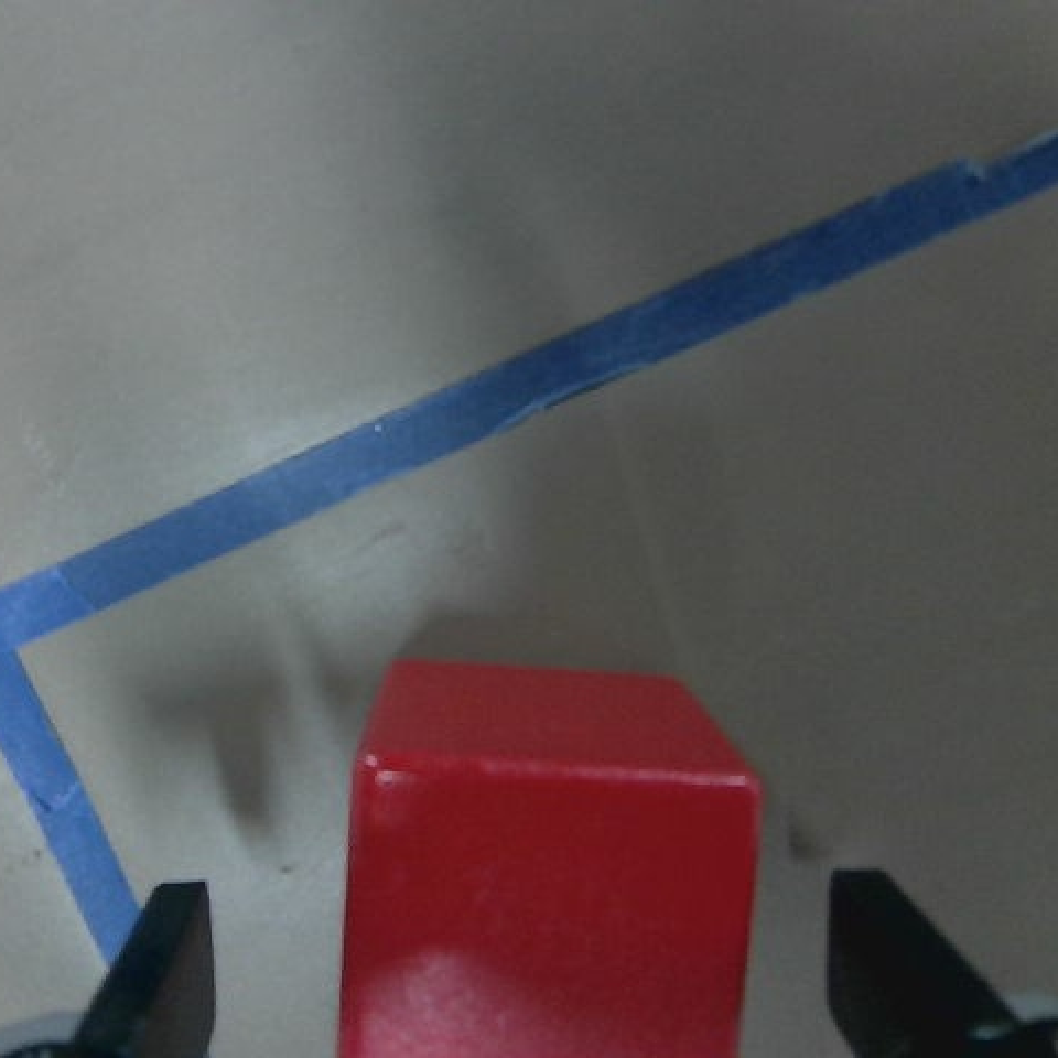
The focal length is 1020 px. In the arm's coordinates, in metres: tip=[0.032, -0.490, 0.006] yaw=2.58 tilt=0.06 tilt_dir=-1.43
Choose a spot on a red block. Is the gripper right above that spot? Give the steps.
Red block: pixel (558, 871)
Where the gripper would land: (512, 899)
Offset right in the image ~ 0.004 m
Offset up in the image ~ 0.019 m
Image right, in the arm's axes = (cos(yaw), sin(yaw)) = (cos(2.58), sin(2.58)) = (-0.846, 0.533)
Image up, in the arm's axes = (-sin(yaw), cos(yaw)) = (-0.533, -0.846)
Move = offset right * image right + offset up * image up = 0.004 * (-0.846, 0.533) + 0.019 * (-0.533, -0.846) = (-0.014, -0.014) m
Goal = tip + move = (0.032, -0.490) + (-0.014, -0.014) = (0.018, -0.504) m
Length of the move = sqrt((-0.014)**2 + (-0.014)**2) = 0.01980 m
Lined up (within 0.02 m)? 0.01980 < 0.02, so yes
